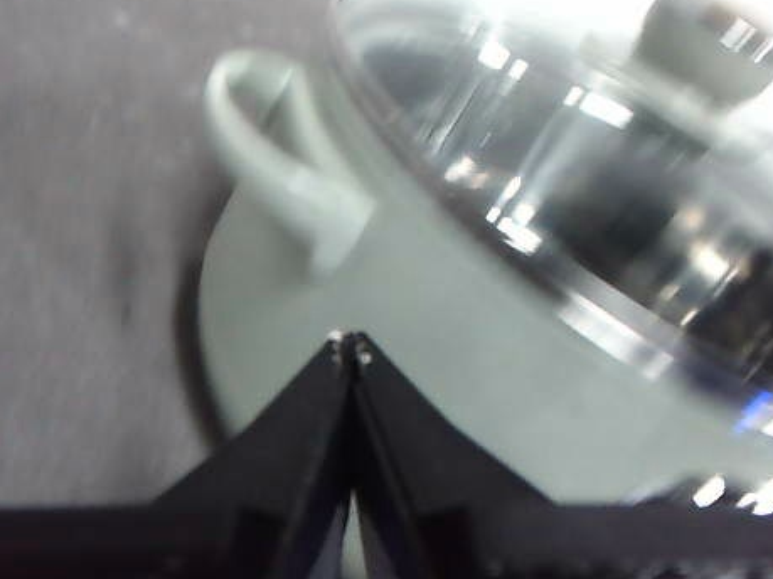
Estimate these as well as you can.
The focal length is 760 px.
[INFO] fingertips to the pot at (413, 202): 0.07 m
